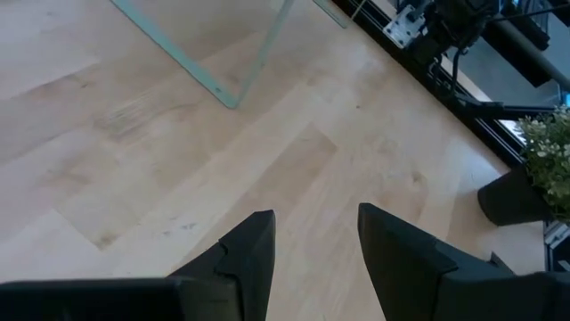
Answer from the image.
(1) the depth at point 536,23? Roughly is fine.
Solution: About 29 inches from the camera.
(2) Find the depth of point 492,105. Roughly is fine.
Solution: Point 492,105 sits about 20 inches away.
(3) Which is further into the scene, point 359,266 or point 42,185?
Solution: Point 359,266 is the more distant one.
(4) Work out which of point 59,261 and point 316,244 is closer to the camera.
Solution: Point 59,261 is nearer the lens.
